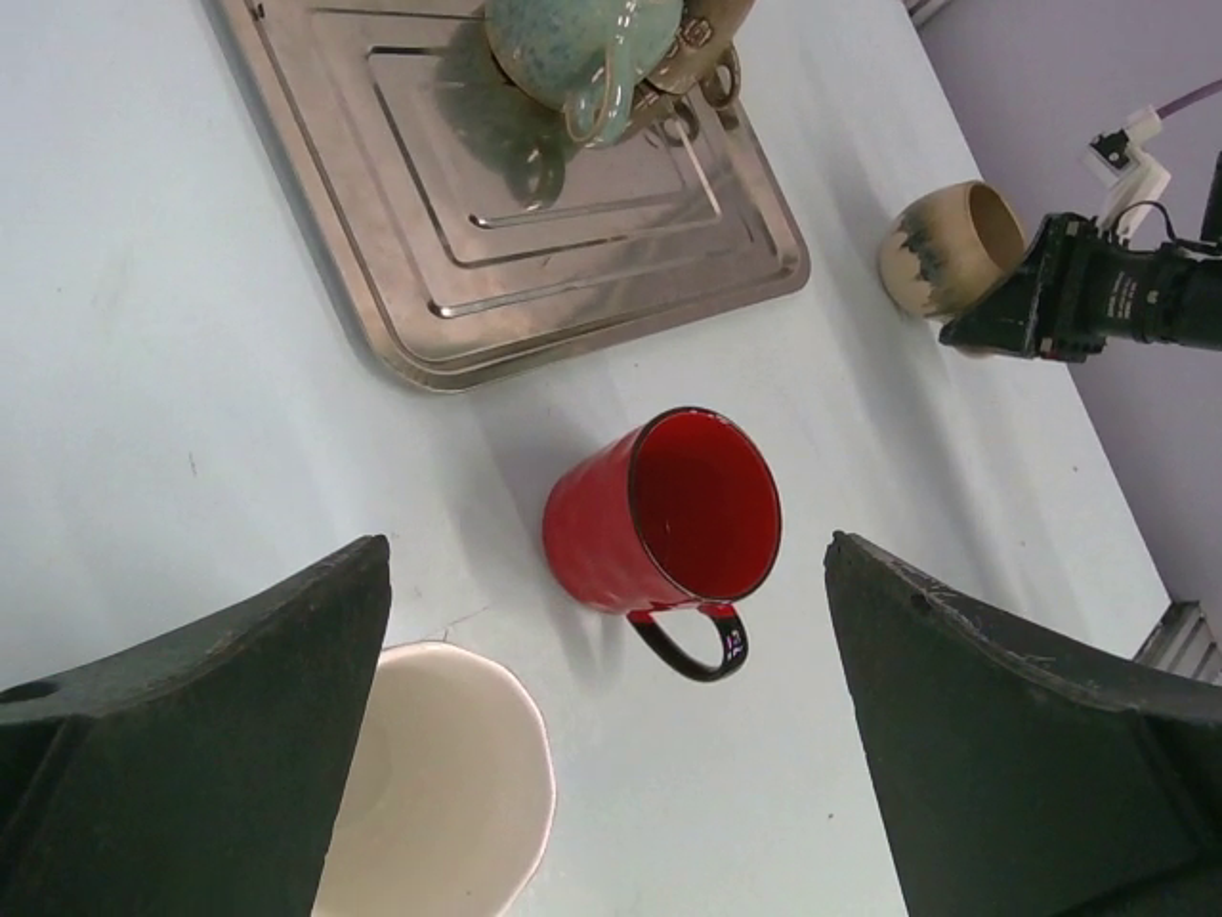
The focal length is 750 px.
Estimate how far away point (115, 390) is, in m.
0.285
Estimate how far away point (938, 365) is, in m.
0.632
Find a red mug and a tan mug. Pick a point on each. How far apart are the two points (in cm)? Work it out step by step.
Red mug: pixel (663, 524), depth ≈ 40.5 cm
Tan mug: pixel (957, 239), depth ≈ 54.7 cm
Difference in the image plane ≈ 30.1 cm
Depth difference = 54.7 - 40.5 = 14.2 cm
Total distance = √(difference in the image plane² + depth difference²) = √(30.1² + 14.2²) = 33.3 cm
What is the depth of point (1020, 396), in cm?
70.3
